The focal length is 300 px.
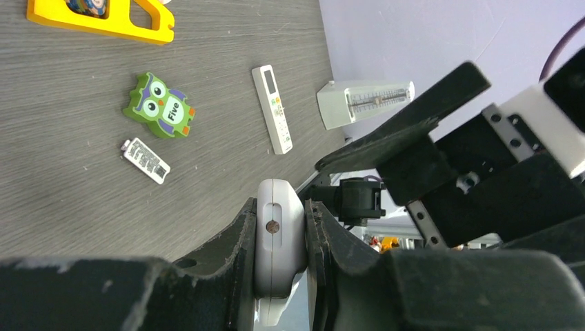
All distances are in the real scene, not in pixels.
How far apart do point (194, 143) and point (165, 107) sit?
0.066m

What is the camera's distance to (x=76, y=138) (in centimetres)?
26.2

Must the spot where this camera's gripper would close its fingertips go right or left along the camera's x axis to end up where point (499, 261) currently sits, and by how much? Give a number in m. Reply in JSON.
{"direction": "right", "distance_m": 0.027}

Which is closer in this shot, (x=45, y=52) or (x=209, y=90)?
(x=45, y=52)

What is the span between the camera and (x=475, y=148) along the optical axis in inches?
8.17

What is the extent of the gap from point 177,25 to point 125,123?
146mm

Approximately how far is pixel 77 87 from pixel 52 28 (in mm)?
50

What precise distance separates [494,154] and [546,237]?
0.205 feet

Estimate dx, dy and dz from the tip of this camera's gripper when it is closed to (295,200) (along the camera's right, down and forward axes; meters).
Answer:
(0.004, -0.004, -0.028)

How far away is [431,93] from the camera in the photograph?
0.196m

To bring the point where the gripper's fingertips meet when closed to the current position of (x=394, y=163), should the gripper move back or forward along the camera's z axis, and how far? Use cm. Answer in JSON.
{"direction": "forward", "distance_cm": 8.4}

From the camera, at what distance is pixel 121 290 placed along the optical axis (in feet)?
0.103

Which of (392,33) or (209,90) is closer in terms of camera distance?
(209,90)

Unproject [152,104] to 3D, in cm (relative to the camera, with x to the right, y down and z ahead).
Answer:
(-14.6, -6.4, 30.8)

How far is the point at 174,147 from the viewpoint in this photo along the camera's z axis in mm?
350

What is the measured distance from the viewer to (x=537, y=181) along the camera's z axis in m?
0.174

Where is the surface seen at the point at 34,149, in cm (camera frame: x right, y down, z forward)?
(-20.7, -1.3, 23.6)

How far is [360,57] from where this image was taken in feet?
2.479

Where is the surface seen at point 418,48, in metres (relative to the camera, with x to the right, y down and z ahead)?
(0.295, -0.276, 0.693)

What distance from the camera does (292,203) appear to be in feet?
0.392

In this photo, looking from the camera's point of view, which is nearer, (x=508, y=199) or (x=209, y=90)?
(x=508, y=199)

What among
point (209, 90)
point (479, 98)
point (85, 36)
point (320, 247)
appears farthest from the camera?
point (479, 98)

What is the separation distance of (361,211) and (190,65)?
0.359m

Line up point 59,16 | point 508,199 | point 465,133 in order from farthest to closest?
point 59,16 > point 465,133 > point 508,199

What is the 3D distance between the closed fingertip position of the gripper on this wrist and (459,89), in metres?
0.135

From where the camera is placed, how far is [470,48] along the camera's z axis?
649 mm

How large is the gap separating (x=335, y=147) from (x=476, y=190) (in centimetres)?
57.6
